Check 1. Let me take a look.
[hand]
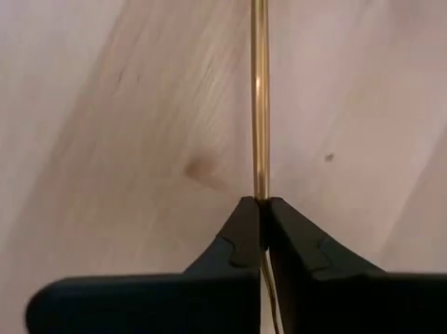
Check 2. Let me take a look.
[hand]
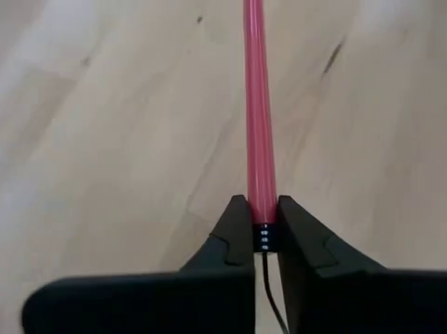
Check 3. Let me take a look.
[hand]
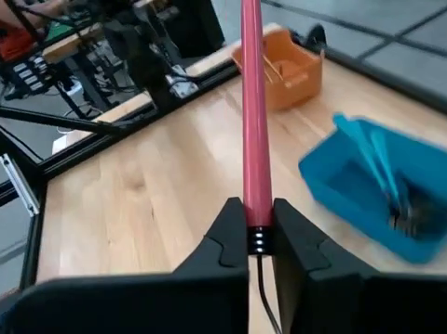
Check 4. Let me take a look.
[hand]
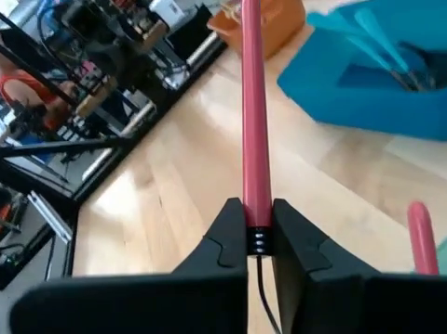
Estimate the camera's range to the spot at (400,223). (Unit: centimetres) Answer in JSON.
{"estimate_cm": 23}

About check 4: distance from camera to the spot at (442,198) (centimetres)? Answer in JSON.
{"estimate_cm": 22}

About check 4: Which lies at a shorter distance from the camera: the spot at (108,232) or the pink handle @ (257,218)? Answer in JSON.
{"estimate": "pink handle @ (257,218)"}

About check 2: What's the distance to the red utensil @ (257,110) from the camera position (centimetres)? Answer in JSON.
{"estimate_cm": 11}

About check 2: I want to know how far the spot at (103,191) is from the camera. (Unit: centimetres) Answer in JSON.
{"estimate_cm": 16}

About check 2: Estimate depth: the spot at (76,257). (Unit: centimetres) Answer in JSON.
{"estimate_cm": 15}

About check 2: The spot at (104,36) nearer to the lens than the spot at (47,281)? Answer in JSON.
{"estimate": false}

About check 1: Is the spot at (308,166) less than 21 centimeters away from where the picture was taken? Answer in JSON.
{"estimate": true}

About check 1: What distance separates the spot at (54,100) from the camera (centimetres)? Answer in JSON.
{"estimate_cm": 11}

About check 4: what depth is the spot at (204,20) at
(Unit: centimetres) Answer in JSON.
{"estimate_cm": 262}

